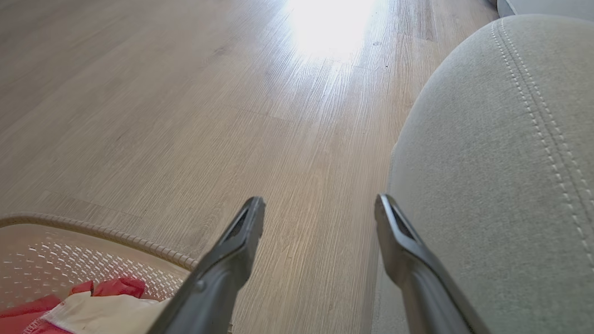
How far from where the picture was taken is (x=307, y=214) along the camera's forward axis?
482 millimetres

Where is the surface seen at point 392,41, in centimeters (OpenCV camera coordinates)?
(32.4, -42.6, 90.6)

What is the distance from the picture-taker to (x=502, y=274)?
0.428 ft

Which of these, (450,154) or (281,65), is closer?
(450,154)

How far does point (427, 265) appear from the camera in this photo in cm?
7.4

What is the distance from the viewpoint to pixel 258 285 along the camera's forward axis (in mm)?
408

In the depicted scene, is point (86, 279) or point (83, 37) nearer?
point (86, 279)

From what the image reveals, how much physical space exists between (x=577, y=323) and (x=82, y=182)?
24.85 inches

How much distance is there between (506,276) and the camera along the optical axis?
0.419 ft

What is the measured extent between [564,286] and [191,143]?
575 millimetres

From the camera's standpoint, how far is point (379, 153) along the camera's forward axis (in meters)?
0.58

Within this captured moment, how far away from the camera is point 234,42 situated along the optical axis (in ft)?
2.73

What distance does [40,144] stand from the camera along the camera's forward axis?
1.823 feet

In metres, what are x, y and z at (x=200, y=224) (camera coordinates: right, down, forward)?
(-0.155, 0.093, 0.462)

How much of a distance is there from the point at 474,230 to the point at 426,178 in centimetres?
9.3

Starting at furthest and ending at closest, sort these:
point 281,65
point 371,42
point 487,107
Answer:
point 371,42
point 281,65
point 487,107

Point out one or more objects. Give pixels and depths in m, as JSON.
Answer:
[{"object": "seat", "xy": [545, 181], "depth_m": 0.133}]

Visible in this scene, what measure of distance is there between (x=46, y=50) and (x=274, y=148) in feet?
2.34
